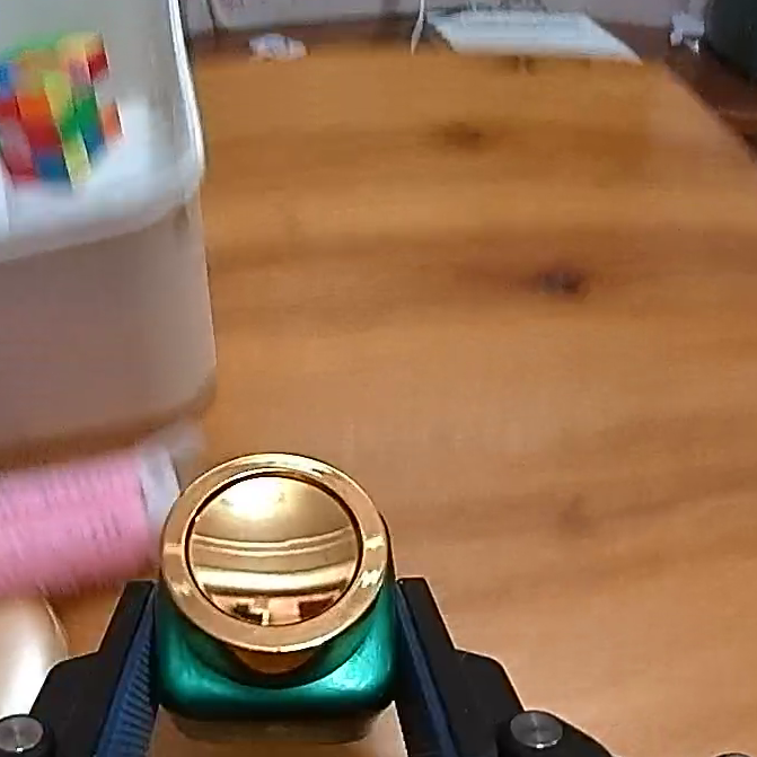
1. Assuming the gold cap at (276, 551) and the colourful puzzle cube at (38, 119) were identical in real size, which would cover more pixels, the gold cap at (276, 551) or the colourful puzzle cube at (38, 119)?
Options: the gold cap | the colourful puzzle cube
the gold cap
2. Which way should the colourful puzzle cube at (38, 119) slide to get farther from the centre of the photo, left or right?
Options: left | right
left
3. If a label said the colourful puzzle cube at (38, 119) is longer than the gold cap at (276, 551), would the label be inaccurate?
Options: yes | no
no
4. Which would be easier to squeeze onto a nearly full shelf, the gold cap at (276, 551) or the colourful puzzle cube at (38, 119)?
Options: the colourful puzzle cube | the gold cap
the gold cap
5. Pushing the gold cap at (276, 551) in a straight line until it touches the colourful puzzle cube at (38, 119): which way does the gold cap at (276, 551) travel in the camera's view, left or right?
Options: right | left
left
